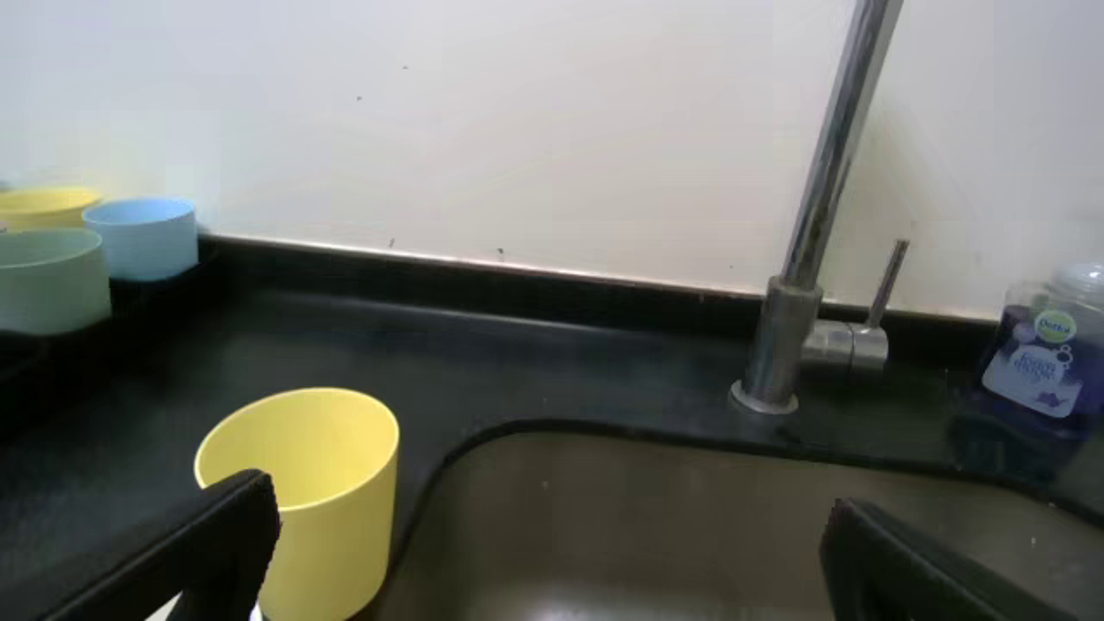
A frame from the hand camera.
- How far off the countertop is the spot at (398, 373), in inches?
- 0.0 inches
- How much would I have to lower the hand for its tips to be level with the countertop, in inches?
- 6.6 inches
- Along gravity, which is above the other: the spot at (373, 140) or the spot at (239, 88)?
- the spot at (239, 88)
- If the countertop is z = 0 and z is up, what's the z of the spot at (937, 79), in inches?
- 8.9 inches
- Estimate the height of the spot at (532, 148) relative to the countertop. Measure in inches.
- 5.8 inches
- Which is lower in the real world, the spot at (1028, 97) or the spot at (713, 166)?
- the spot at (713, 166)
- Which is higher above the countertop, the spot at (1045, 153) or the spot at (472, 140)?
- the spot at (1045, 153)
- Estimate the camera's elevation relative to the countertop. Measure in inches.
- 9.5 inches
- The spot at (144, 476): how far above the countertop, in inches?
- 0.0 inches
